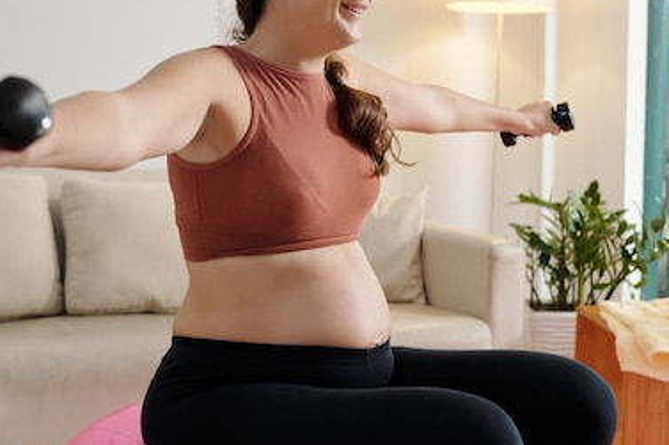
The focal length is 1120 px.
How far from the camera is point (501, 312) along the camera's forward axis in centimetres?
323

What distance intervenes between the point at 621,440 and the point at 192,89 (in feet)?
6.00

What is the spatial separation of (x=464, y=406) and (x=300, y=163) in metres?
0.40

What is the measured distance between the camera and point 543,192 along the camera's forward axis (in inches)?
172

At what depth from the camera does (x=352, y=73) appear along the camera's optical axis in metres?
1.79

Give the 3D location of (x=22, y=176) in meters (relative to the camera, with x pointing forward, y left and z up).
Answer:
(3.26, 0.92, 0.14)

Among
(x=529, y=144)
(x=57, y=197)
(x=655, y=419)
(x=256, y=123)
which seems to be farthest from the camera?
(x=529, y=144)

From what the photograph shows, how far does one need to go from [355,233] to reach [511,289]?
1.68 m

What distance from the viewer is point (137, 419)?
1.77 m

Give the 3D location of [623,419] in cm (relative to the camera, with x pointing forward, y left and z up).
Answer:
(279, -71, -48)

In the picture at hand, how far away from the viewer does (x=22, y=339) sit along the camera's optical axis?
8.99ft

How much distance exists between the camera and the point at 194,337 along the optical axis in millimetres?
1516

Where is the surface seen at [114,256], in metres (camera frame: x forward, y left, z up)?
(3.16, 0.63, -0.10)

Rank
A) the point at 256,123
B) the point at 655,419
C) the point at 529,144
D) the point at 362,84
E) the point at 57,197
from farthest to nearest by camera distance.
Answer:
the point at 529,144
the point at 57,197
the point at 655,419
the point at 362,84
the point at 256,123

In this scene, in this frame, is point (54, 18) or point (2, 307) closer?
point (2, 307)

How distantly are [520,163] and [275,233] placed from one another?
3.03 meters

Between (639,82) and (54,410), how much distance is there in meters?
2.40

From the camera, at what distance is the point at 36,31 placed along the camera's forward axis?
3.60 meters

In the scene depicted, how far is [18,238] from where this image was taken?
3.10m

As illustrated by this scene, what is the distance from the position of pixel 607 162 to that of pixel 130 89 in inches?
122

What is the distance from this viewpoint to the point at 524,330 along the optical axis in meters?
3.63

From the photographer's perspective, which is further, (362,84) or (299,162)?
(362,84)

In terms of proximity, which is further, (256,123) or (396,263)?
(396,263)
